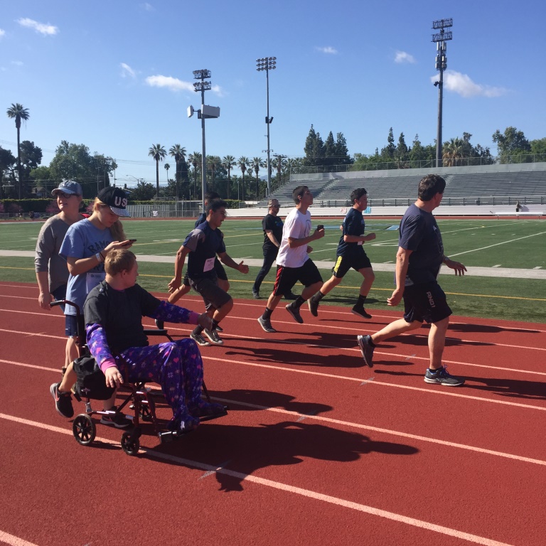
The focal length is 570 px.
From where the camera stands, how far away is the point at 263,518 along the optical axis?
3318 mm

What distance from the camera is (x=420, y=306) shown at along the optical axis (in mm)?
5688

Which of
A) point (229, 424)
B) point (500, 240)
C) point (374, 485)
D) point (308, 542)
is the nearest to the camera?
point (308, 542)

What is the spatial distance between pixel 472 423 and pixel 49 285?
4068 millimetres

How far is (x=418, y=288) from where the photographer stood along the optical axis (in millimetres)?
5695

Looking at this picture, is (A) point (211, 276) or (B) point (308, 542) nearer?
(B) point (308, 542)

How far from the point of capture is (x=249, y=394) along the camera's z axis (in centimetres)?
557

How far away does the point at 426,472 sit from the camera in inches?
152

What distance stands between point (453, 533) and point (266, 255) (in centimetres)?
867

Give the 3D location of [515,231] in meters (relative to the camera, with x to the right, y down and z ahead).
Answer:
(13.32, -2.29, 31.12)

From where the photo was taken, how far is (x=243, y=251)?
21922 millimetres

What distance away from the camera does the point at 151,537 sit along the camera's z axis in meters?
3.15

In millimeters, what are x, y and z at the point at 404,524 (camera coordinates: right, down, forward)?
(755, 1438, 3238)

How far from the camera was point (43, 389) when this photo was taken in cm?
574

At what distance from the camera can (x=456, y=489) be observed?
3609 mm

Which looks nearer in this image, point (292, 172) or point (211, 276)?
point (211, 276)

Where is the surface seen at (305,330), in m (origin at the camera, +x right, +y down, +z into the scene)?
(0.48, 0.86, 8.46)

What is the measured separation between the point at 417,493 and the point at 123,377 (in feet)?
7.02

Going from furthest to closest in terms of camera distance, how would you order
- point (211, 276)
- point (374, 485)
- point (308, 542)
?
1. point (211, 276)
2. point (374, 485)
3. point (308, 542)

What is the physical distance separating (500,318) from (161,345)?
6639 millimetres

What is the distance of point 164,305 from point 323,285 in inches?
189

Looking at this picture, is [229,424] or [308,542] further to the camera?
[229,424]

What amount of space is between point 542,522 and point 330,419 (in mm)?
1954
